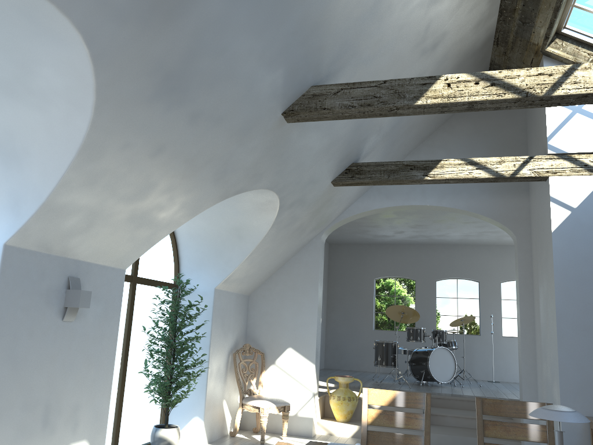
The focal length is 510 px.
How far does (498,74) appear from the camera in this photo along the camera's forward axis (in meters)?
3.79

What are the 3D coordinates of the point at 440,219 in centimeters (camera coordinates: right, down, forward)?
(261, -6, 927)

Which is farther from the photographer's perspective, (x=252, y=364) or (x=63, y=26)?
(x=252, y=364)

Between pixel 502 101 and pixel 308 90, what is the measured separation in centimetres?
149

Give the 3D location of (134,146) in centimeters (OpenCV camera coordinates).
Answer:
(-106, -50, 335)

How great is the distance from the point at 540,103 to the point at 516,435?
2.32 m

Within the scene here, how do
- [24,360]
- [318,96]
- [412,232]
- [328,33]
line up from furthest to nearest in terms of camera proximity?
1. [412,232]
2. [318,96]
3. [328,33]
4. [24,360]

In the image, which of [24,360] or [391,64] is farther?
[391,64]

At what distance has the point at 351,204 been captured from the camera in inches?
285

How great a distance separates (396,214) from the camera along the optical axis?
29.8 ft

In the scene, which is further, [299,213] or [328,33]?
[299,213]

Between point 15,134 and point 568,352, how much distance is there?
16.7ft

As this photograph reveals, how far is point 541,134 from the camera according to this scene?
19.1 feet

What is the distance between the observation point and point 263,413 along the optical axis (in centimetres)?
622

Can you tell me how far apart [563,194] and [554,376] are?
186 centimetres

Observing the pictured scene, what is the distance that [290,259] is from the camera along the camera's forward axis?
24.0 ft

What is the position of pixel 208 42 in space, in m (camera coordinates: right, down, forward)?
(-0.53, -1.08, 3.07)

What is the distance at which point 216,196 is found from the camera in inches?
179

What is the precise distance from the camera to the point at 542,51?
5638 mm

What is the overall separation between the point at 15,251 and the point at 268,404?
12.8ft

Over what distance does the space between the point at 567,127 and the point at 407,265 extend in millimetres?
6799

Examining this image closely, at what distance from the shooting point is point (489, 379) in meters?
11.0

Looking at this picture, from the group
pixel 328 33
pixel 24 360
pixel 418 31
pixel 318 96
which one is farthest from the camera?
pixel 418 31
